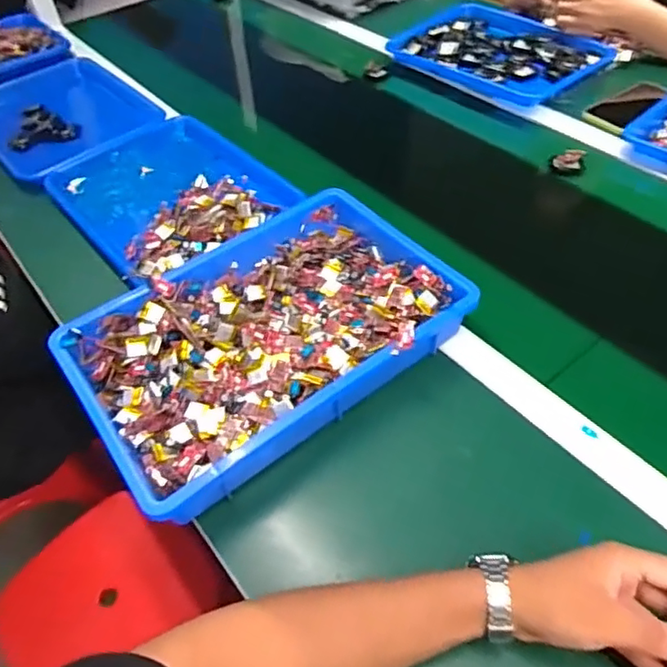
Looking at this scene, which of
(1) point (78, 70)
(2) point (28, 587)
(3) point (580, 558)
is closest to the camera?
(3) point (580, 558)

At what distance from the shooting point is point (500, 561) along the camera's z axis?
15.98 inches

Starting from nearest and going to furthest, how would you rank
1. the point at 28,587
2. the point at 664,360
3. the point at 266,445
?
the point at 266,445 < the point at 28,587 < the point at 664,360

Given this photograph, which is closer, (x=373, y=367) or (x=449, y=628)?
(x=449, y=628)

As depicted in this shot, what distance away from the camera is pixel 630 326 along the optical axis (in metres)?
1.233

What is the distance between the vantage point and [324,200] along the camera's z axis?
26.99 inches

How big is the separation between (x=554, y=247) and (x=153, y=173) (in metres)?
0.908

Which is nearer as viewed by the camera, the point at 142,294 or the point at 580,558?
the point at 580,558

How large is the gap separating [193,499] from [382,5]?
1.081 metres

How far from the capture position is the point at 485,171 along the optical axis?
1.346 metres

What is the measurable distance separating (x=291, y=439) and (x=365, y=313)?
15.6cm

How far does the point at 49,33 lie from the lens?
3.599 ft

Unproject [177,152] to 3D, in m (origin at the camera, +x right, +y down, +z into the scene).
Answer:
(-0.233, -0.271, 0.860)

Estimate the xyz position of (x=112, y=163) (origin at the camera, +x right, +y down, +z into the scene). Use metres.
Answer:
(-0.324, -0.249, 0.841)

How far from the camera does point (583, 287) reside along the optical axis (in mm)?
1294

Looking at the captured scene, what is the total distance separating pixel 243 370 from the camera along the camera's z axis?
555mm

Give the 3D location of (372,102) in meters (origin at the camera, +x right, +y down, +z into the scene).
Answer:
(0.091, -0.541, 1.344)

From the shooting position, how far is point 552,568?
0.385 metres

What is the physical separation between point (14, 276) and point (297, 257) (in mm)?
358

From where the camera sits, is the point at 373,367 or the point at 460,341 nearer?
the point at 373,367

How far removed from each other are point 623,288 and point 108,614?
1.136 meters

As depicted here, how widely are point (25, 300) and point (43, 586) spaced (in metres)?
0.374

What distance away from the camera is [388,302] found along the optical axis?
1.935 ft
